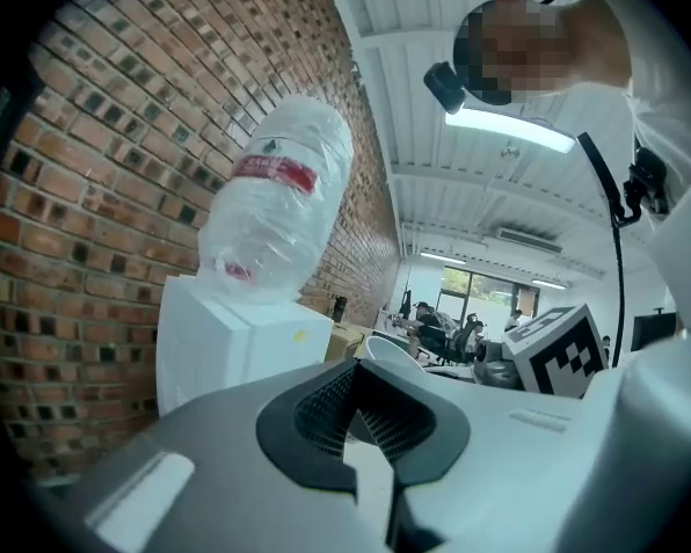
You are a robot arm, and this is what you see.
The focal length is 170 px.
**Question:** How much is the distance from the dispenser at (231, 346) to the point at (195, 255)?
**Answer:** approx. 44.2 cm

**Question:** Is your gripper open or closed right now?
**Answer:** The tips of my gripper look closed together, or very nearly so.

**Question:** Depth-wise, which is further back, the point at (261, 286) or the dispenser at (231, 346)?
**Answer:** the point at (261, 286)

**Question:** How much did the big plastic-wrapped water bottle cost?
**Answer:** I can't tell the bottle's price from the photo.

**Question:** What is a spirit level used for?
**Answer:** It is used to check whether a surface is truly horizontal or vertical.

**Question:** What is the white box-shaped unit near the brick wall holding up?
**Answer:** A large plastic-wrapped bottle with a red label band is sitting on top of it.

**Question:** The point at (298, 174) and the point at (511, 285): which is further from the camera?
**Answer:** the point at (511, 285)

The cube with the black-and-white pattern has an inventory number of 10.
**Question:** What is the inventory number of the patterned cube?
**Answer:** It's 10.

